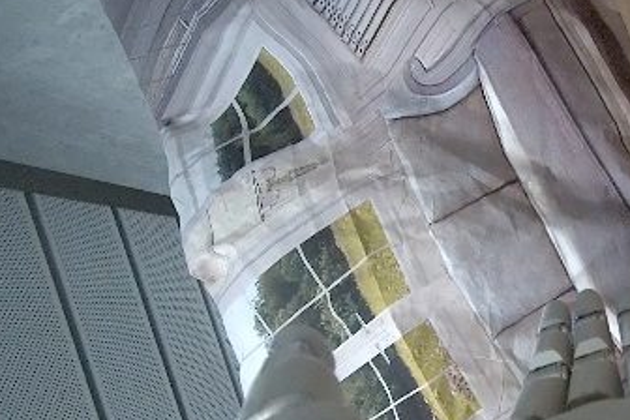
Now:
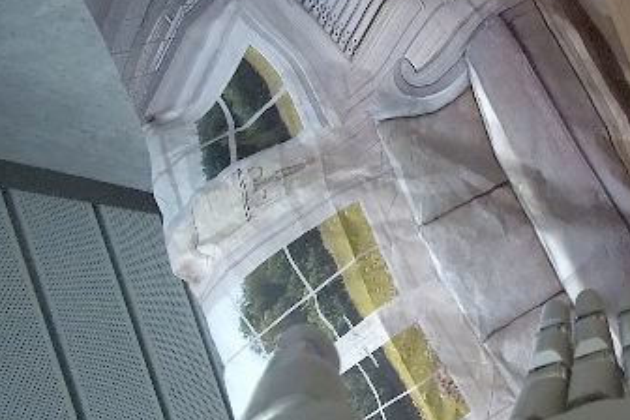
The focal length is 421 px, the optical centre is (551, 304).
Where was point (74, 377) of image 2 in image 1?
[94, 377]
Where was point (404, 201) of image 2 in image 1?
[414, 199]
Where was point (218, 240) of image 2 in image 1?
[233, 240]
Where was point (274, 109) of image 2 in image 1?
[287, 111]
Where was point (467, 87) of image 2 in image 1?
[477, 85]
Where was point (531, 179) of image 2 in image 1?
[540, 175]
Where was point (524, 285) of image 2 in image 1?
[533, 282]
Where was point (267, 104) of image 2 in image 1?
[279, 105]
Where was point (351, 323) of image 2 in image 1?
[363, 321]
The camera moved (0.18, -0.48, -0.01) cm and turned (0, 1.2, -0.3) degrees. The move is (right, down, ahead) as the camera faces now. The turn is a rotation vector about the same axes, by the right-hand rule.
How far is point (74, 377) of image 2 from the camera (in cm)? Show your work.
In image 1: (94, 377)
Lens distortion: small
With the camera's turn undone = (94, 377) rotated by (0, -1.2, 0.3) degrees = (74, 376)
Disparity in y = 376 - 377 = -1 px, too small to triangulate
Depth by eye: about 108.7 cm
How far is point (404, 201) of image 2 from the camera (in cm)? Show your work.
In image 1: (414, 199)
Lens distortion: small, but non-square pixels can throw off triangulation
Depth by eye: about 62.0 cm
